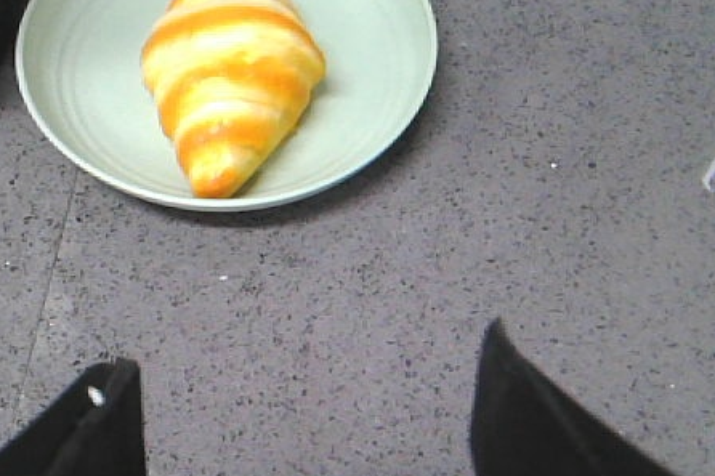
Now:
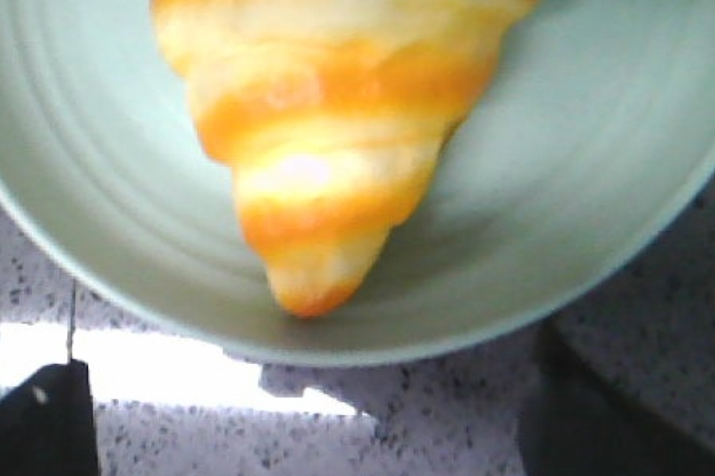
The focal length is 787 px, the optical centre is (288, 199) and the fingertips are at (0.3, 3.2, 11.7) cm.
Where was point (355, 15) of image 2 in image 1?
[242, 39]
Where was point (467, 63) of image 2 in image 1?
[293, 77]
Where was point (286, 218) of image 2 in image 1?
[204, 132]
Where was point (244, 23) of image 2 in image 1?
[192, 46]
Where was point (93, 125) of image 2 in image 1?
[95, 136]
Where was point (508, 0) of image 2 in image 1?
[311, 53]
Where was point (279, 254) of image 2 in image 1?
[198, 152]
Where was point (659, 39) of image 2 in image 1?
[384, 110]
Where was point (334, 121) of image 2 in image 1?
[231, 86]
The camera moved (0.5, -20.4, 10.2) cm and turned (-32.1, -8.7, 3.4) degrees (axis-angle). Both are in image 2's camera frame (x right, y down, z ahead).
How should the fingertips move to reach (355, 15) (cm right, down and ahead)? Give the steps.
Same point in image 1: (242, 39)
Lens distortion: small
With the camera's turn undone = (242, 39) rotated by (32.1, 8.7, -3.4) degrees = (341, -551)
Parallax in y = -551 - 15 = -566 px
Pixels from centre = -551 - 199 = -750 px
Depth = (focal length × move down - pixels from centre × move ahead) / parallax = (787 × (-20.4) - (-750) × 10.2) / (-566) = (-16054.8 - (-7650)) / (-566) = -8404.8 / (-566) = 14.8 cm
Right of the camera = (x - centre x) × depth / focal length = (355 - 288) × 14.8 / 787 = 1.3 cm
Down from the camera = (y - centre y) × depth / focal length = (15 - 199) × 14.8 / 787 = -3.5 cm
From the fingertips = (right, down, depth) - fingertips = (1.3, -3.5, 14.8) - (0.3, 3.2, 11.7) = (1.0, -6.7, 3.1) cm
Would closing now pinch that exact spot? no
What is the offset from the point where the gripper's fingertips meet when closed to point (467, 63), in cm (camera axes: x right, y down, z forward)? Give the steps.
Same point in image 1: (293, 77)
Lens distortion: small
With the camera's turn undone = (293, 77) rotated by (32.1, 8.7, -3.4) degrees = (412, -495)
Parallax in y = -495 - 63 = -558 px
Pixels from centre = -495 - 199 = -694 px
Depth = (focal length × move down - pixels from centre × move ahead) / parallax = (787 × (-20.4) - (-694) × 10.2) / (-558) = (-16054.8 - (-7078.8)) / (-558) = -8976 / (-558) = 16.1 cm
Right of the camera = (x - centre x) × depth / focal length = (467 - 288) × 16.1 / 787 = 3.7 cm
Down from the camera = (y - centre y) × depth / focal length = (63 - 199) × 16.1 / 787 = -2.8 cm
From the fingertips = (right, down, depth) - fingertips = (3.7, -2.8, 16.1) - (0.3, 3.2, 11.7) = (3.4, -6.0, 4.4) cm
Would closing now pinch that exact spot? no
